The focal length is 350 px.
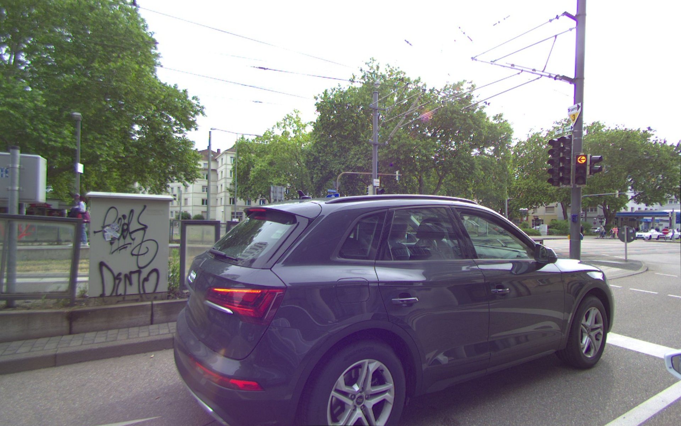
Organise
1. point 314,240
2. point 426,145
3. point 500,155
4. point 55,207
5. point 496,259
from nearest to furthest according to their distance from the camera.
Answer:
point 314,240, point 496,259, point 426,145, point 500,155, point 55,207

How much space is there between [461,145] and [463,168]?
93.2 inches

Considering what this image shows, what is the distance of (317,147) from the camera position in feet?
149

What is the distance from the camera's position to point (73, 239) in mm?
3848

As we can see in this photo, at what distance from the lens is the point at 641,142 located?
2319 inches

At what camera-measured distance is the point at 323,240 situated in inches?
86.1

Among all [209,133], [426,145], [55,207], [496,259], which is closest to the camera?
[496,259]

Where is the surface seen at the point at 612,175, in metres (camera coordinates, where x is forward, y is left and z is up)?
(59.37, -45.82, 6.59)

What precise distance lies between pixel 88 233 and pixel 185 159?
102 feet

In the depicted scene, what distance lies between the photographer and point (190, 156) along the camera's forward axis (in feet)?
113

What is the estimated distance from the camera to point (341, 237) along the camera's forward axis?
226 cm

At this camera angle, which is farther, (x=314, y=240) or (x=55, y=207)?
(x=55, y=207)

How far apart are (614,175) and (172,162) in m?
68.5

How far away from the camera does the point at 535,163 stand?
7294cm

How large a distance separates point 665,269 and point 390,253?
1194 centimetres

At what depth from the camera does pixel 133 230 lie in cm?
411

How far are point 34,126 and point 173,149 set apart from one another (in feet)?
35.4

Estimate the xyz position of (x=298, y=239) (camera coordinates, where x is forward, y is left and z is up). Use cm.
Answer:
(219, 28, -15)

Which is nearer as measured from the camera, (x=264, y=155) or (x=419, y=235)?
(x=419, y=235)

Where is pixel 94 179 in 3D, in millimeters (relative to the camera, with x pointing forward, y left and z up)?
(44157, 31488, 4412)

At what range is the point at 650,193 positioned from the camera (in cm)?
6082

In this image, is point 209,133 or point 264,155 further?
point 264,155

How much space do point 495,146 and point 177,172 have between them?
117ft
